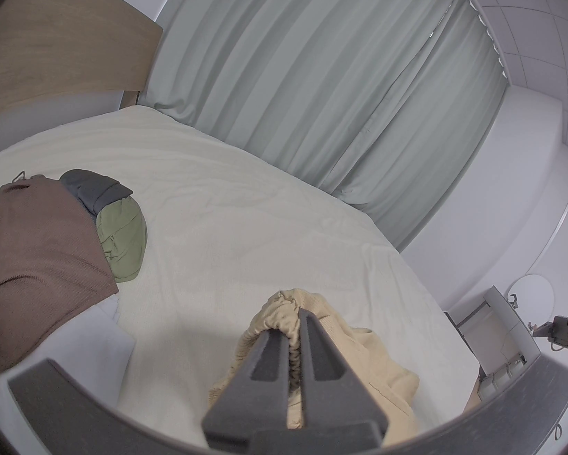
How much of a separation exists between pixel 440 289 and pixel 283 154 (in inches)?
79.85

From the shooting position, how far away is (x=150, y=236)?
0.29 meters

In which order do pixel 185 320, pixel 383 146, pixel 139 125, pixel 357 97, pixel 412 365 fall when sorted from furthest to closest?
pixel 383 146 > pixel 357 97 > pixel 139 125 > pixel 412 365 > pixel 185 320

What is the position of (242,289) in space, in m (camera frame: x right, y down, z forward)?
(-0.077, 0.115, 0.318)

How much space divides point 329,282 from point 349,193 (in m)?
1.10

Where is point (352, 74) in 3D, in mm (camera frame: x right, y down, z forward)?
(433, -972, 862)

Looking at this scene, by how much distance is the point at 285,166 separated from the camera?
121.4cm

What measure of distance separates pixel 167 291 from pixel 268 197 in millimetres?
526

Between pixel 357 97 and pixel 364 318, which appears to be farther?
pixel 357 97

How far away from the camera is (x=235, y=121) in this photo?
972 millimetres

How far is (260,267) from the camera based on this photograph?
1.260 feet

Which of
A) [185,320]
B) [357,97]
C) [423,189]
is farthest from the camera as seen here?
[423,189]

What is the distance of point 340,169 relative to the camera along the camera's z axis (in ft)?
4.12

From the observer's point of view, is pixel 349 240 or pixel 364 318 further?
pixel 349 240

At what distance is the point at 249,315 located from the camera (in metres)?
0.28

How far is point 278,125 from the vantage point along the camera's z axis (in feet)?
3.39

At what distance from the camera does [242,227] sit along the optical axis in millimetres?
462

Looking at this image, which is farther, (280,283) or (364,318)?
(364,318)

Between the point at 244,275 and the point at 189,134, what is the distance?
2.702 ft

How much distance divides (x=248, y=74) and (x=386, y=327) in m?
1.33

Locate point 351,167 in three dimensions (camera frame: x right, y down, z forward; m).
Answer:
(0.503, -0.447, 1.240)

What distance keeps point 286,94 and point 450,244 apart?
206.1 cm

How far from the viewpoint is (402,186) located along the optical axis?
141.6 centimetres
